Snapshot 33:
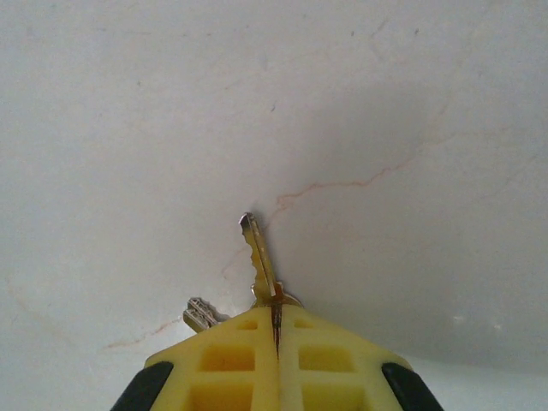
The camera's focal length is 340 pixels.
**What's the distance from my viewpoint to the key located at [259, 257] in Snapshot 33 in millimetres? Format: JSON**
{"estimate_mm": 92}

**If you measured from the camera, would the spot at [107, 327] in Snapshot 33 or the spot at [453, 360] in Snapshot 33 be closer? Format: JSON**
{"estimate": "spot at [453, 360] in Snapshot 33"}

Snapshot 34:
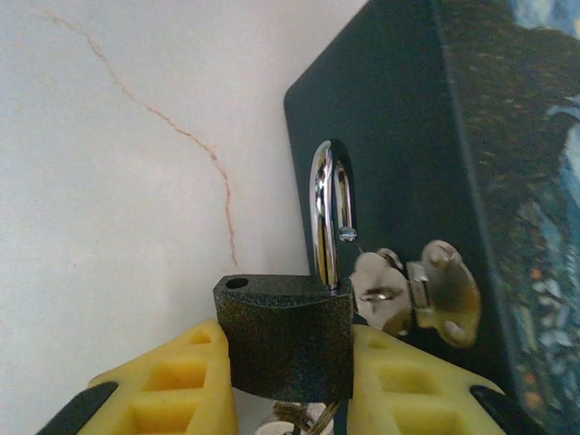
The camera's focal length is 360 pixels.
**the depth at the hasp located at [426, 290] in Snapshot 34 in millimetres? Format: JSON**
{"estimate_mm": 81}

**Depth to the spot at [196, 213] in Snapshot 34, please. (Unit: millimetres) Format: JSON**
{"estimate_mm": 119}

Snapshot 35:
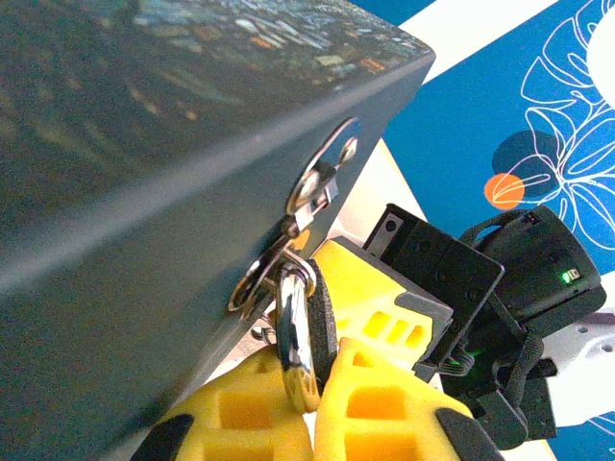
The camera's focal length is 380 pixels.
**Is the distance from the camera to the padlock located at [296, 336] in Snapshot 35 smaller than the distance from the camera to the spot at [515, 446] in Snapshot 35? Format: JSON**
{"estimate": true}

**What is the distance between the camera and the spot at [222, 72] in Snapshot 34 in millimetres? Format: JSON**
{"estimate_mm": 133}

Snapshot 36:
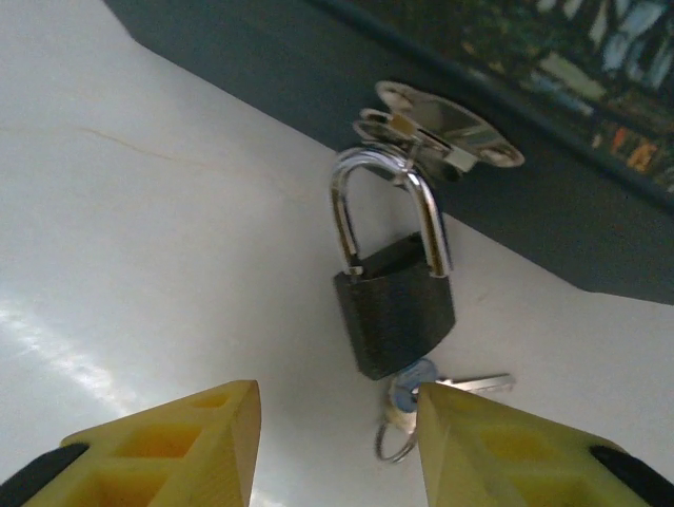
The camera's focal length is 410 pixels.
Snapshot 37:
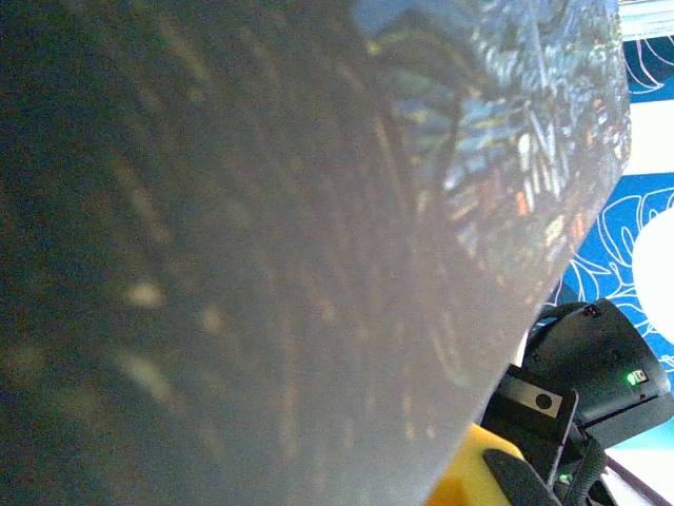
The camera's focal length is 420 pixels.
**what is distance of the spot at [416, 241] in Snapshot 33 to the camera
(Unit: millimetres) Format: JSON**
{"estimate_mm": 84}

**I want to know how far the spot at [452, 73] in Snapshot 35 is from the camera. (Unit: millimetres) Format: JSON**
{"estimate_mm": 638}

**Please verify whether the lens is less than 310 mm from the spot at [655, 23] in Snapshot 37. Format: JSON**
{"estimate": false}

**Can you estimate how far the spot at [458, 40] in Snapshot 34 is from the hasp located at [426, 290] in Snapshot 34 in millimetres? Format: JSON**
{"estimate_mm": 55}

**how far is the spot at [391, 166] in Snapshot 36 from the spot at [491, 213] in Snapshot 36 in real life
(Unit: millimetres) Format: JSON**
{"estimate_mm": 31}

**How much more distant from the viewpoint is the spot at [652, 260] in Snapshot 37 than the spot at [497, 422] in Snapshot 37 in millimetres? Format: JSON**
{"estimate_mm": 454}

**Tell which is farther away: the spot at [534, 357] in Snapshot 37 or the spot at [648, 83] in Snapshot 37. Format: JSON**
{"estimate": "spot at [648, 83] in Snapshot 37"}

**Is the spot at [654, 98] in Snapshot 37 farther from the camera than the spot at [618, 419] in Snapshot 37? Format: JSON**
{"estimate": true}

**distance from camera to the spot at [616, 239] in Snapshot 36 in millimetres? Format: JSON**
{"estimate_mm": 70}

